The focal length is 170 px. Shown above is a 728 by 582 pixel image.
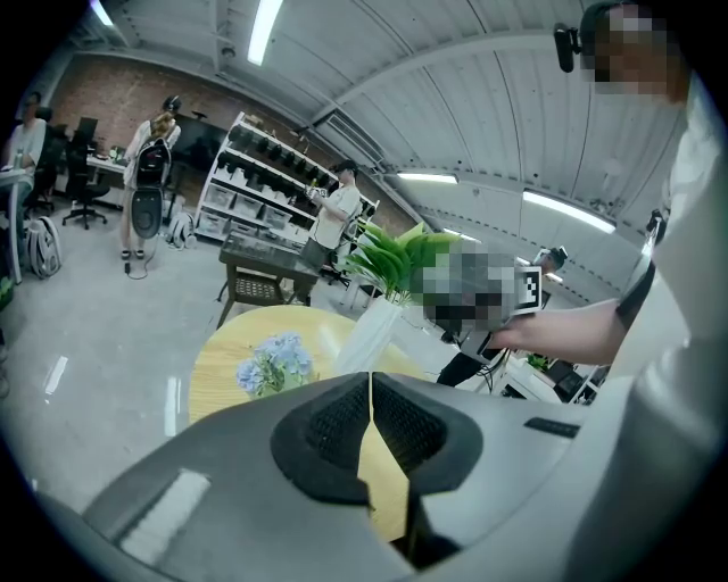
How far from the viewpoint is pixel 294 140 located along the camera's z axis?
7.265 feet

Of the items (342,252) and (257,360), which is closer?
(257,360)

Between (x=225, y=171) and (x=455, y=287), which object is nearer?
(x=455, y=287)

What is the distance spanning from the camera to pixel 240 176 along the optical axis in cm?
192.4

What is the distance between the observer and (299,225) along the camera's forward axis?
2918mm

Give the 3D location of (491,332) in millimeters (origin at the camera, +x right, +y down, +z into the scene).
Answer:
(187, 65, 221)

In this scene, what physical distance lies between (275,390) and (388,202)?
190.28 inches

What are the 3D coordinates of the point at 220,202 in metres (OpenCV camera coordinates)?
(-2.154, -1.273, 1.920)

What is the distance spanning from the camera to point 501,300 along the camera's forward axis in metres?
0.194

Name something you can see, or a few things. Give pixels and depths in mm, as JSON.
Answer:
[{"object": "white vase", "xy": [366, 335], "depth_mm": 275}]

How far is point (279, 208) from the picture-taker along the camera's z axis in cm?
256.4

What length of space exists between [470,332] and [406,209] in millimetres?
4937

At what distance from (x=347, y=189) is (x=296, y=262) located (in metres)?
0.911

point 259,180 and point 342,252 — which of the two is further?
point 259,180

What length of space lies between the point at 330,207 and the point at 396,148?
237.6 centimetres

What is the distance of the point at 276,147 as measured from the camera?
1.981 m

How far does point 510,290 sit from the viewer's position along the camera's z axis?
0.190 meters

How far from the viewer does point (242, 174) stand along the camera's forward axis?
192.6 centimetres
